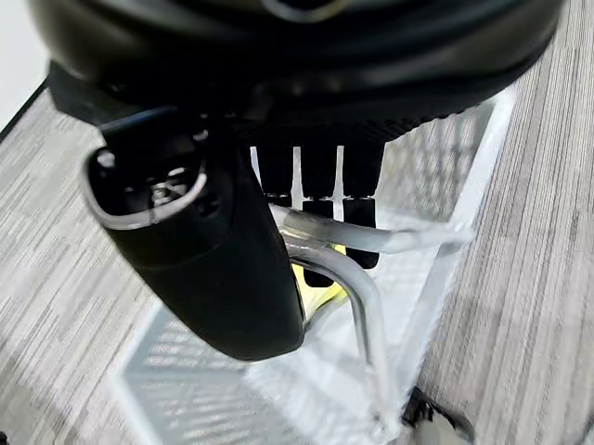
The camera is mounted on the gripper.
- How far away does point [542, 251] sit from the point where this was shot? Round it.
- 21 in.
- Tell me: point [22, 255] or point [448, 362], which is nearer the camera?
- Point [448, 362].
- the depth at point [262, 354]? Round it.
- 3 in.
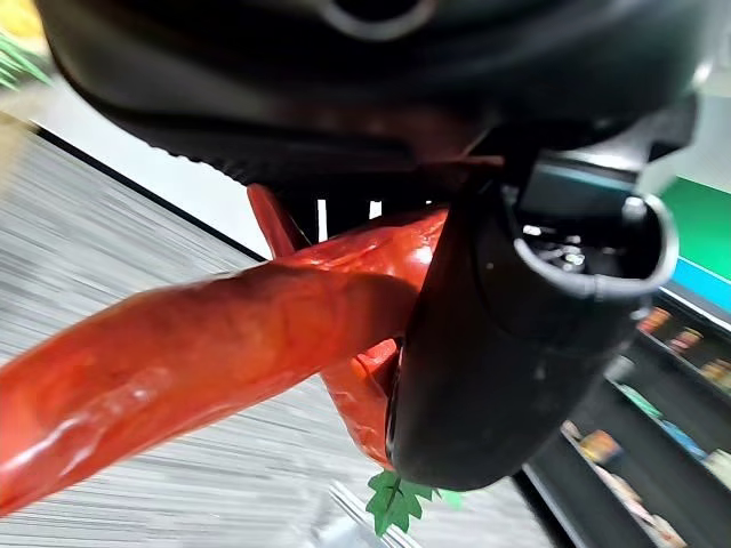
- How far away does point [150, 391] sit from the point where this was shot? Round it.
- 3 in.
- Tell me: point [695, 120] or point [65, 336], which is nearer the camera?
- Point [695, 120].
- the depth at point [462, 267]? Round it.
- 2 in.
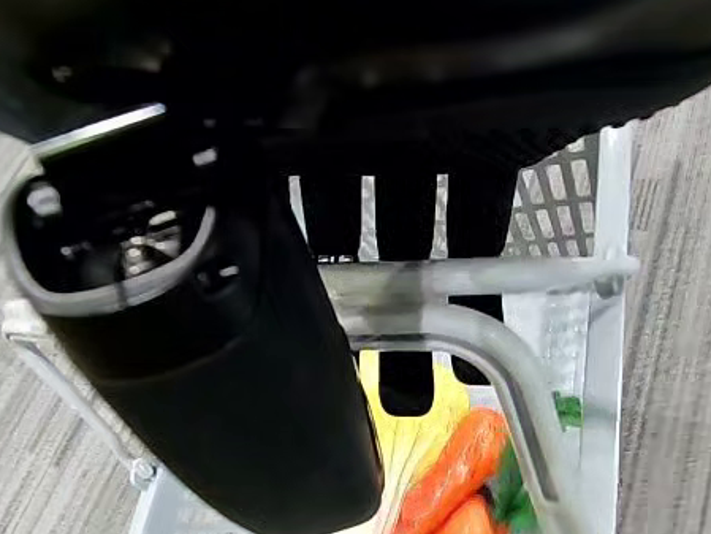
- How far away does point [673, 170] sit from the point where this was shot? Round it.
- 27 in.
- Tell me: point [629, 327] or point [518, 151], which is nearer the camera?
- Point [518, 151].
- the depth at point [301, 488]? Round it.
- 3 in.
